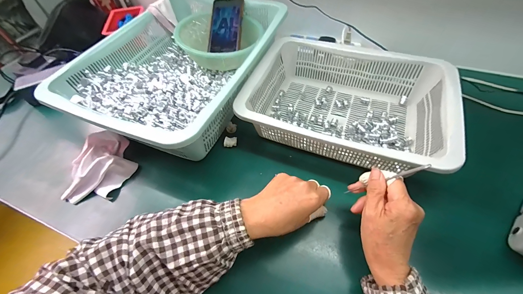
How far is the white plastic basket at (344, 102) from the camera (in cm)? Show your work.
Edge pixels: (235, 98), (465, 135)
True size ≈ 42.9 cm
Size in pixels = √((465 − 235)² + (135 − 98)²) = 233 px
Focal length ≈ 230 px
Depth = focal length × true size ÷ size in pixels = 230 × 42.9 ÷ 233 = 42.3 cm
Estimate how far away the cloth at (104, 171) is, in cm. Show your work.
Edge pixels: (116, 133), (74, 204)
True size ≈ 13.9 cm
Size in pixels = √((116 − 74)² + (204 − 133)²) = 82 px
Depth = focal length × true size ÷ size in pixels = 230 × 13.9 ÷ 82 = 39.0 cm
